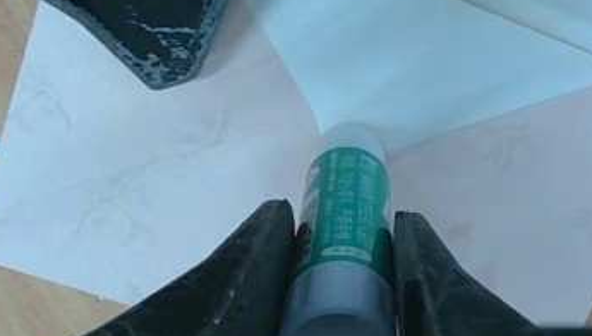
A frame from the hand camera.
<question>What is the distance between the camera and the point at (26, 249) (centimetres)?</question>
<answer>approximately 19.9 cm</answer>
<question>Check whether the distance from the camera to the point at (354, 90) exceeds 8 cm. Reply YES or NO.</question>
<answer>YES</answer>
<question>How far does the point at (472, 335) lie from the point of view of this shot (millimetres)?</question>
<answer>approximately 82 mm</answer>
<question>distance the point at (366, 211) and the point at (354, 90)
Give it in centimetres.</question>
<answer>approximately 4.9 cm</answer>
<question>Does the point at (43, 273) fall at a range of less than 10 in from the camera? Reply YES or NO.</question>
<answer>YES</answer>
